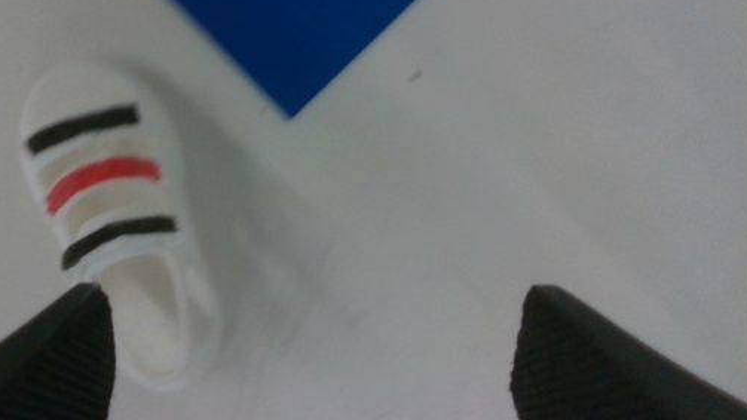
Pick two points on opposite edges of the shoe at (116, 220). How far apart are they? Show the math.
Real size ≈ 13.2 cm
Edge pixels: (78, 64), (159, 390)
Size in pixels = √((159 − 78)² + (390 − 64)²) = 336 px
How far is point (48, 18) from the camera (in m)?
0.265
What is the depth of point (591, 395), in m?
0.093
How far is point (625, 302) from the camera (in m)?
0.291
